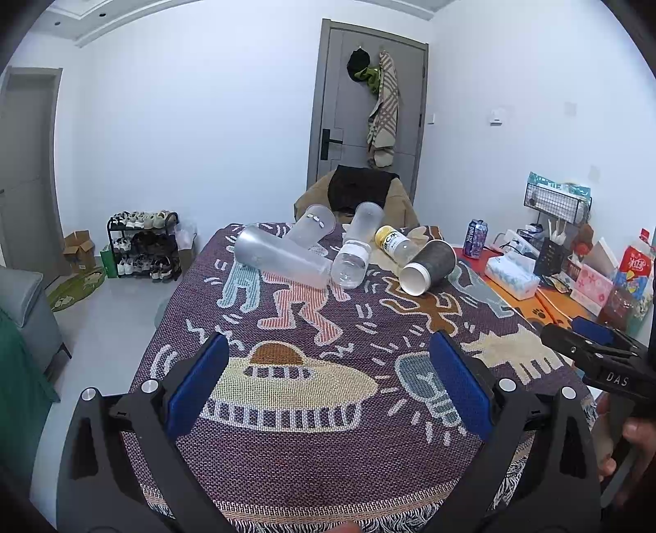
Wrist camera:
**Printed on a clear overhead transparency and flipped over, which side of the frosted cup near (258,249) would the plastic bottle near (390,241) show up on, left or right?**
Left.

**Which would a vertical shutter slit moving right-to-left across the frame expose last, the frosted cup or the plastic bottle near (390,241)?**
The frosted cup.

